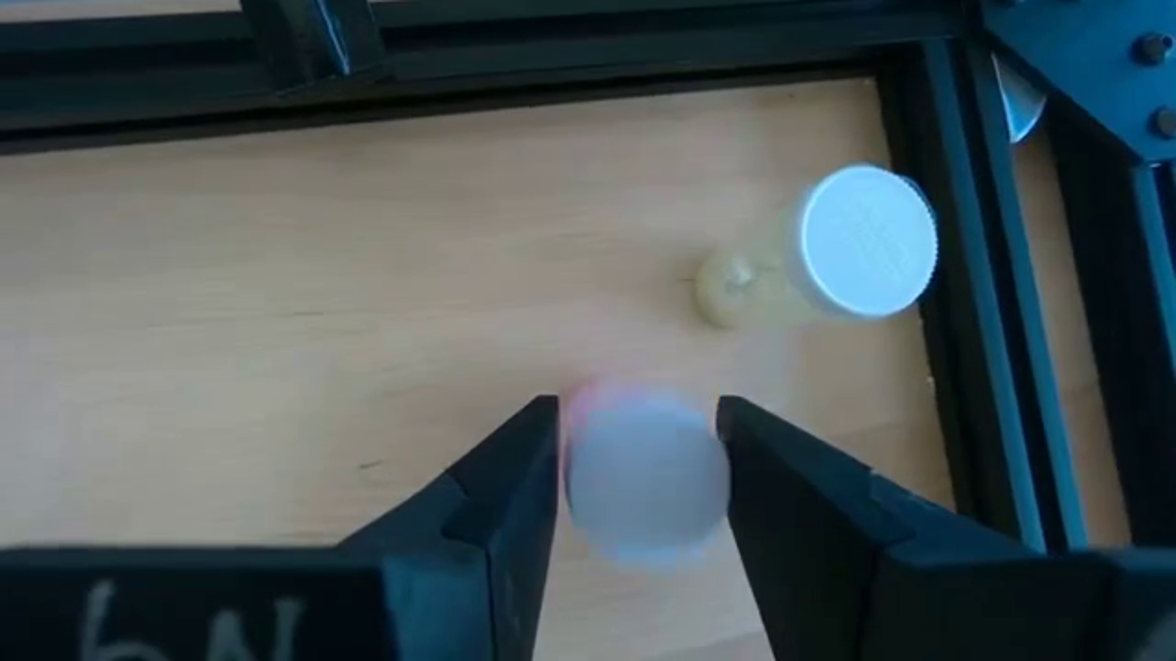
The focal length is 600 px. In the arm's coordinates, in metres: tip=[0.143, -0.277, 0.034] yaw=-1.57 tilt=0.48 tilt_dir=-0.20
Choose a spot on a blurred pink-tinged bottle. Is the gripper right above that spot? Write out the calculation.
Blurred pink-tinged bottle: at (640, 481)
Where the gripper would land: (642, 429)
Gap right in the picture: about -0.003 m
Gap up in the picture: about -0.008 m
Picture right, in the arm's axes = (cos(yaw), sin(yaw)) = (cos(-1.57), sin(-1.57)) = (0.001, -1.000)
Picture up, in the arm's axes = (-sin(yaw), cos(yaw)) = (1.000, 0.001)
Move = gap right * picture right + gap up * picture up = -0.003 * (0.001, -1.000) + (-0.008) * (1.000, 0.001) = (-0.008, 0.003) m
Goal = tip + move = (0.143, -0.277) + (-0.008, 0.003) = (0.135, -0.274) m
Length of the move = sqrt((-0.008)^2 + 0.003^2) = 0.009 m
Lined up (within 0.02 m)? 0.009 < 0.02, so yes
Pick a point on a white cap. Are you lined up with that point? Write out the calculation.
White cap: at (864, 243)
Where the gripper would land: (642, 429)
Gap right in the picture: about 0.036 m
Gap up in the picture: about 0.032 m
Picture right, in the arm's axes = (cos(yaw), sin(yaw)) = (cos(-1.57), sin(-1.57)) = (0.001, -1.000)
Picture up, in the arm's axes = (-sin(yaw), cos(yaw)) = (1.000, 0.001)
Move = gap right * picture right + gap up * picture up = 0.036 * (0.001, -1.000) + 0.032 * (1.000, 0.001) = (0.032, -0.036) m
Goal = tip + move = (0.143, -0.277) + (0.032, -0.036) = (0.175, -0.313) m
Length of the move = sqrt(0.032^2 + (-0.036)^2) = 0.048 m
Lined up (within 0.02 m)? 0.048 >= 0.02, so no
